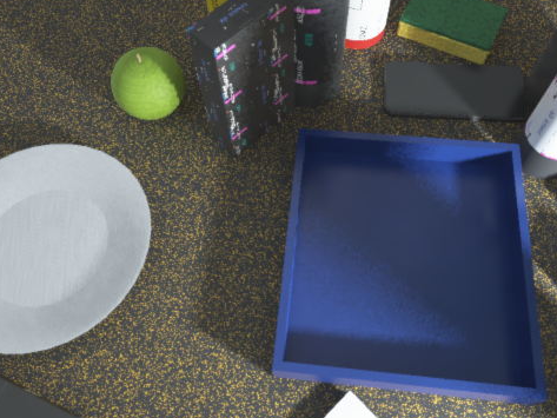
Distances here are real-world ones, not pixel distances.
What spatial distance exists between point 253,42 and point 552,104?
272 mm

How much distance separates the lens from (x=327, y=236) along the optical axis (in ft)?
1.788

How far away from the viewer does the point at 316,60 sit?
0.546 metres

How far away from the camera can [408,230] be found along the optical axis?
21.47 inches

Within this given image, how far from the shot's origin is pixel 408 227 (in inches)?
21.51

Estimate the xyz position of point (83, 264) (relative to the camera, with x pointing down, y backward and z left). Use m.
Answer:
(0.054, -0.539, 0.191)

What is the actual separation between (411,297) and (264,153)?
0.700 feet

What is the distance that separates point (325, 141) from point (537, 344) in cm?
26.9

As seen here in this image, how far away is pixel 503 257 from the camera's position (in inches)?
20.87

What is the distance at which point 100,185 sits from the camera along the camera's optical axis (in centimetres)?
57.0

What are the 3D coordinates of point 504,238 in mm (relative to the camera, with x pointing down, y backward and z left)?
(29, -538, -221)

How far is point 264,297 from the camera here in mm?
523

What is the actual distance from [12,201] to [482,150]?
485 mm

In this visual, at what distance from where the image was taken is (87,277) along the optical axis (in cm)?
53.3

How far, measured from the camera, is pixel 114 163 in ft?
1.868

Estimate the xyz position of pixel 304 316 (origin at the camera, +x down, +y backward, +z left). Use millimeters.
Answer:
(99, -511, -24)
